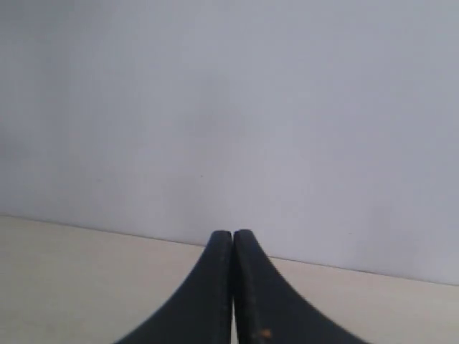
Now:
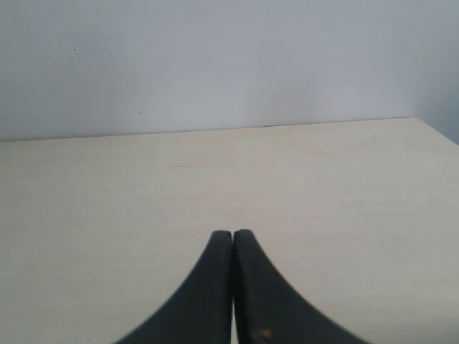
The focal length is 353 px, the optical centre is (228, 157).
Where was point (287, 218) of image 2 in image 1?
out of view
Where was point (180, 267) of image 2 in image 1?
out of view
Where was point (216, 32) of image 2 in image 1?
[330, 184]
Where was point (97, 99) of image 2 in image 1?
[213, 216]
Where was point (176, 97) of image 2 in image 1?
[282, 228]
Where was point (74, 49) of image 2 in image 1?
[205, 177]
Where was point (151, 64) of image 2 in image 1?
[265, 199]
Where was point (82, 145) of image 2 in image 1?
[192, 254]
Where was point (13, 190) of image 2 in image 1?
[134, 295]
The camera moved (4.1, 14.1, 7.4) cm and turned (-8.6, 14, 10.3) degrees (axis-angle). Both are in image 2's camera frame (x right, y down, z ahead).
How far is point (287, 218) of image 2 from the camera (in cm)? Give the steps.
Same point in image 1: out of view, so can't triangulate
Estimated depth ≈ 44.2 cm
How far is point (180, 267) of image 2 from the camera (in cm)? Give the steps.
Same point in image 1: out of view, so can't triangulate
Estimated depth ≈ 37.9 cm
